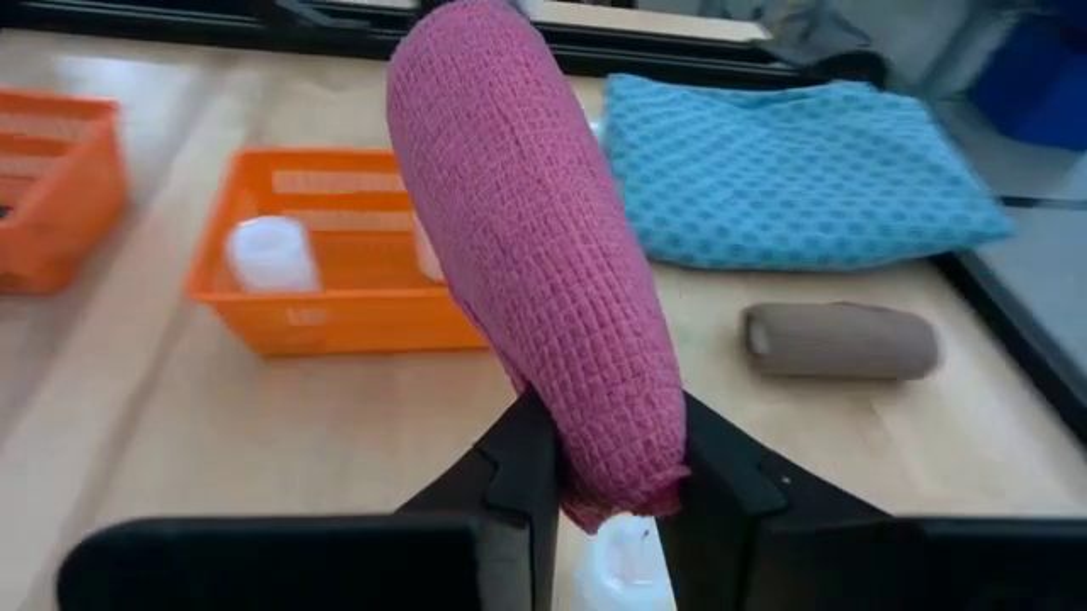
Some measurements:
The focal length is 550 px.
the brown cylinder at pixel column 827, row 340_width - 0.040 metres
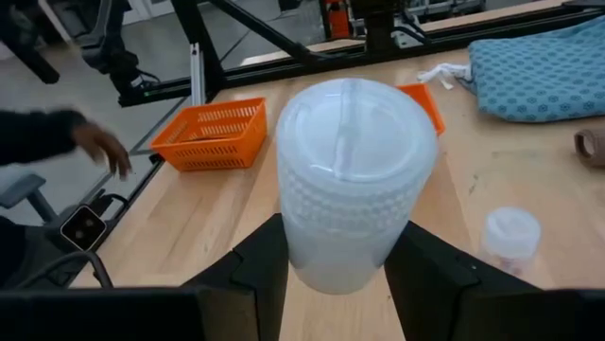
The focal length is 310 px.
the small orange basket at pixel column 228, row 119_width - 0.161 metres
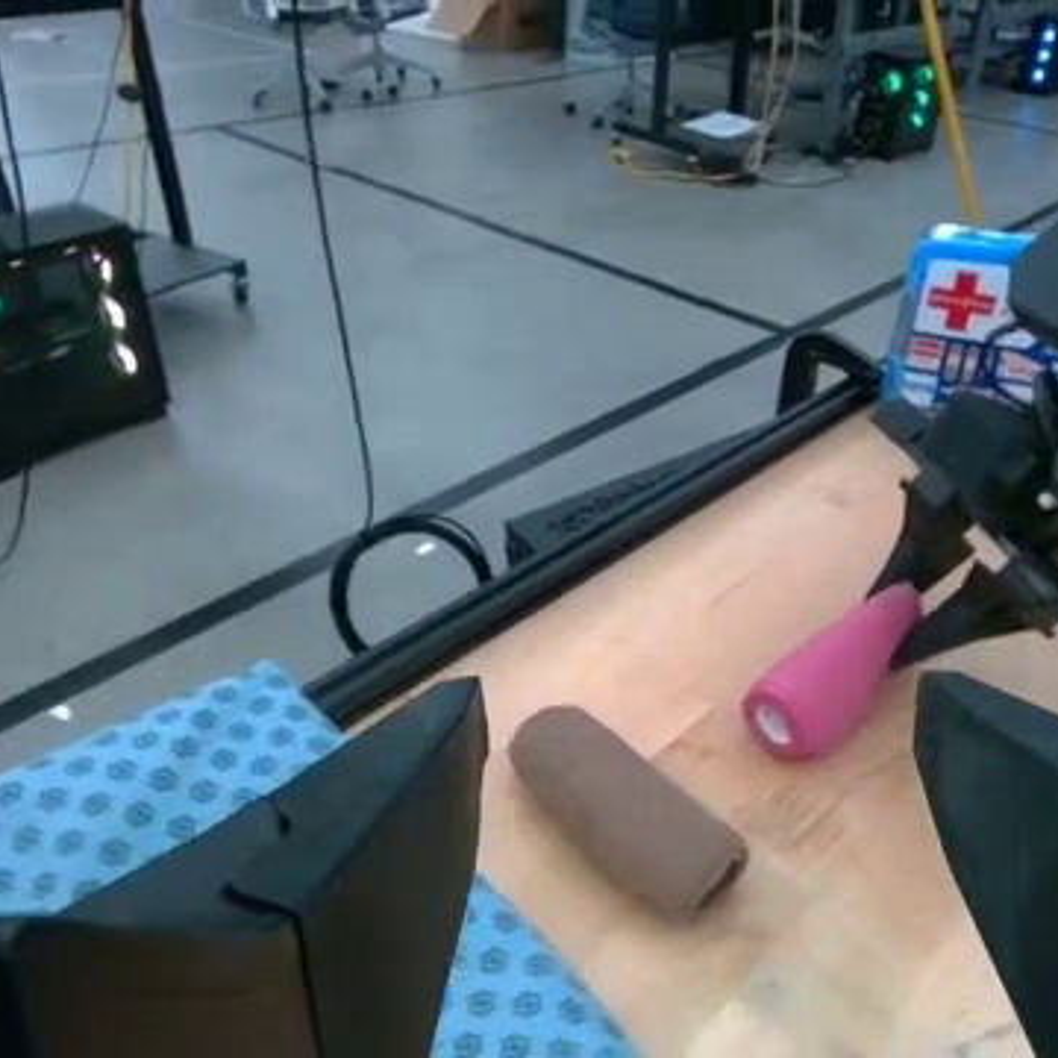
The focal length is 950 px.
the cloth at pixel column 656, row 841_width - 0.043 metres
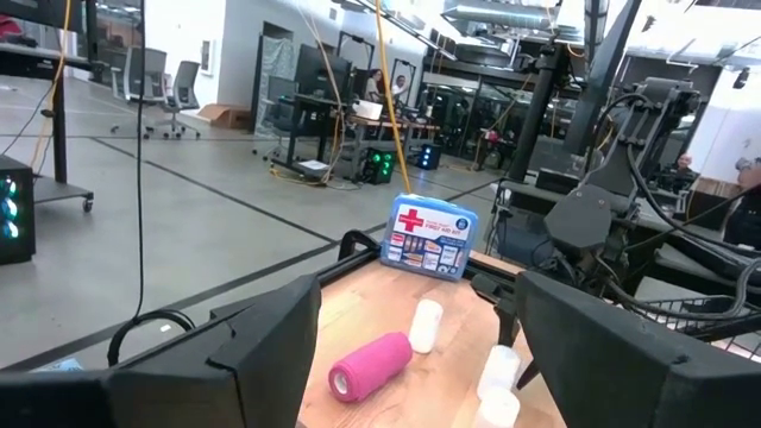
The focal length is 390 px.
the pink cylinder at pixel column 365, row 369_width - 0.046 metres
